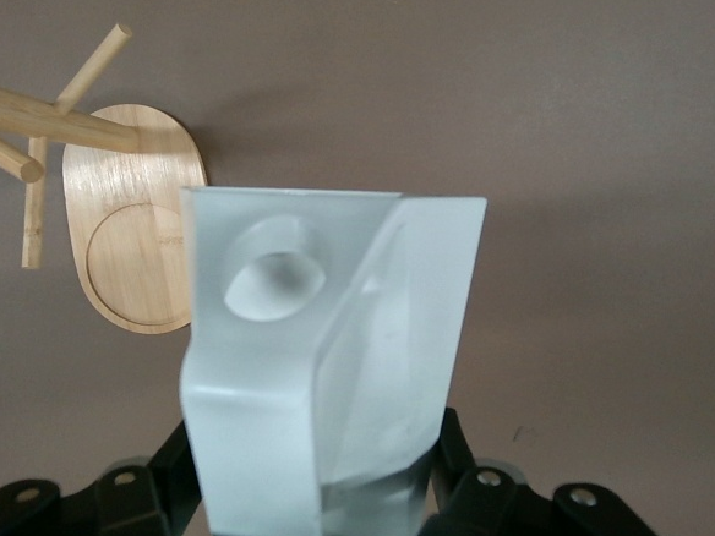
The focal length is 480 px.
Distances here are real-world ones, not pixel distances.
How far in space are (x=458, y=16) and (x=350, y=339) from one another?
1.423 ft

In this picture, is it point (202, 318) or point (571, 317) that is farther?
point (571, 317)

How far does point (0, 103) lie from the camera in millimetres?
249

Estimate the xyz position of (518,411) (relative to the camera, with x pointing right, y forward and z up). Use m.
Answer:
(0.174, 0.516, -0.156)

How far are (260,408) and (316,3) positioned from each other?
44.3 centimetres

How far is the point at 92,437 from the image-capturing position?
494 millimetres

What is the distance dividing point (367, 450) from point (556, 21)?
468mm

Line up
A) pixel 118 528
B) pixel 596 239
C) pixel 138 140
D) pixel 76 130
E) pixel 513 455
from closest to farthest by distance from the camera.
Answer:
pixel 118 528 → pixel 76 130 → pixel 138 140 → pixel 596 239 → pixel 513 455

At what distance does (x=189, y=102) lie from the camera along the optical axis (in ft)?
1.450

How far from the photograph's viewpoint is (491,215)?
0.478 meters

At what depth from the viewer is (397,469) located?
13.4cm

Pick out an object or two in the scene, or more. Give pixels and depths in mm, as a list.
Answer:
- pegs [43, 113]: 287 mm

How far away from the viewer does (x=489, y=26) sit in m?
0.446

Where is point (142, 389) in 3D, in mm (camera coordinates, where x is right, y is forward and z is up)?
(-223, 488, -126)

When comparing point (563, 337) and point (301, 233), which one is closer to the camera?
point (301, 233)

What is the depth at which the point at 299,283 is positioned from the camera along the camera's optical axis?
0.098 m

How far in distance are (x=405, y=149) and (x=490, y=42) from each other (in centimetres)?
12.8

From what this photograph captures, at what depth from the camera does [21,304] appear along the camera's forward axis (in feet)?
1.527
